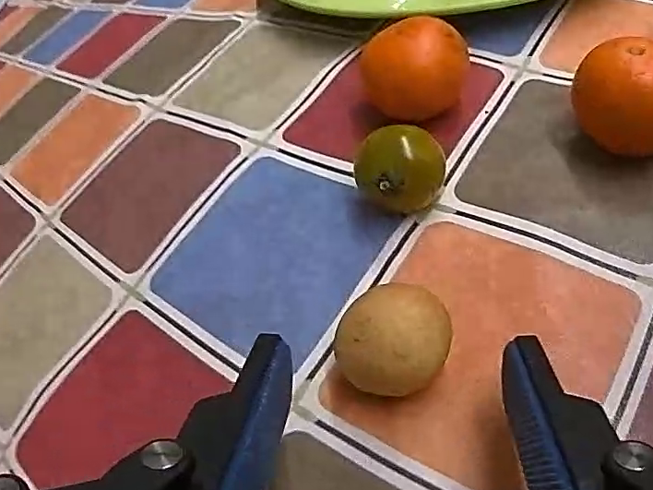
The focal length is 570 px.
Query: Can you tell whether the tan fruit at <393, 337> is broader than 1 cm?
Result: Yes
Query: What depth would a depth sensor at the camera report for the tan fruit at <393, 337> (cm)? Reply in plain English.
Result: In camera coordinates, the tan fruit at <393, 337> has a depth of 12.6 cm.
